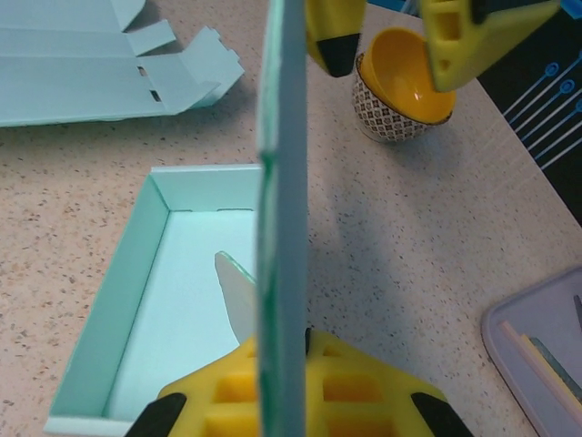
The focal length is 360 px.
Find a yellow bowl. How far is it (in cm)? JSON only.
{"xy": [395, 63], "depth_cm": 39.3}
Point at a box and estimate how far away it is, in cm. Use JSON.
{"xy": [158, 325], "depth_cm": 20.9}
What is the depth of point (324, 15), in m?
0.175
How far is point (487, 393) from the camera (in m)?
0.278
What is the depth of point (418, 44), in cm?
38.3
